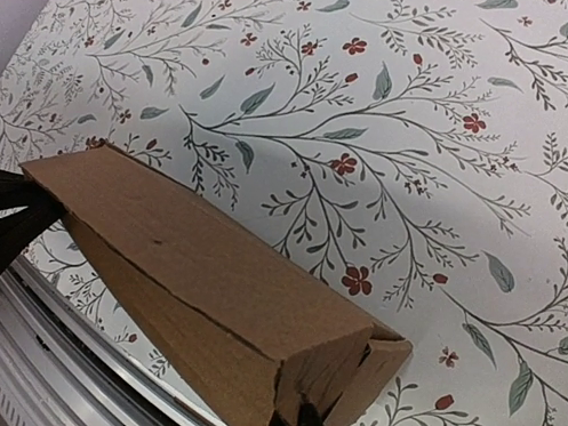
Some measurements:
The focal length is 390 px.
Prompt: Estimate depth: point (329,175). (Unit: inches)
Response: Depth: 9.7 inches.

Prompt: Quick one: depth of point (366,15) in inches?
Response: 10.7 inches.

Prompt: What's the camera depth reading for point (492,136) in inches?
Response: Looks like 8.5 inches.

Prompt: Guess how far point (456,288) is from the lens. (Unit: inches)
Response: The camera is 7.9 inches from point (456,288).

